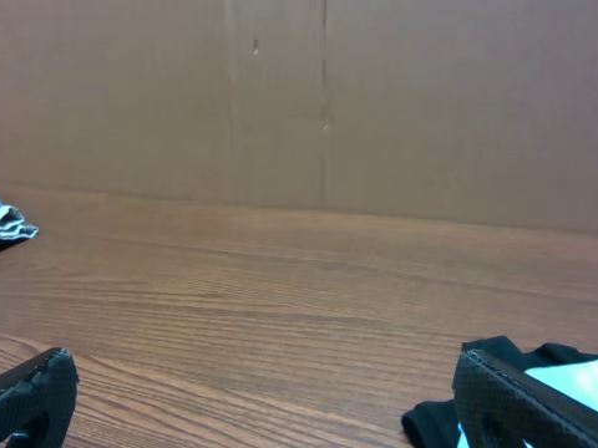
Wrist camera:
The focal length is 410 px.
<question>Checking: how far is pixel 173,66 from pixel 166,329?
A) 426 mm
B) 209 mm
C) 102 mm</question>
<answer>A</answer>
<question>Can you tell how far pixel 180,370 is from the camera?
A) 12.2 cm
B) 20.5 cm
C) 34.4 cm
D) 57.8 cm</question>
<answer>C</answer>
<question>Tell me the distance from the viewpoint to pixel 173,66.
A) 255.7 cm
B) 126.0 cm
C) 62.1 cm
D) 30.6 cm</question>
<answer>C</answer>
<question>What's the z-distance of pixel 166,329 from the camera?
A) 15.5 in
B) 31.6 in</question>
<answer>A</answer>
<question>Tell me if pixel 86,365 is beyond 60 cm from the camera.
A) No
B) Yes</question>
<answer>A</answer>
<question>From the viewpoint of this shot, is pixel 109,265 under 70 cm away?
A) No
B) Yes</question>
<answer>B</answer>
